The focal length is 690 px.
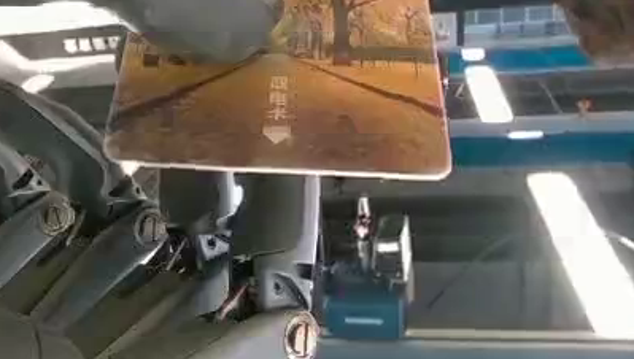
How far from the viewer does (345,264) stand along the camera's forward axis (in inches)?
92.26

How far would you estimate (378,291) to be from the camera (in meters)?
2.314

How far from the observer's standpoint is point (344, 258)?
2.347m

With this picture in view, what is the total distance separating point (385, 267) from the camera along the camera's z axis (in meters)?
2.313

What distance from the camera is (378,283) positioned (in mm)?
2316
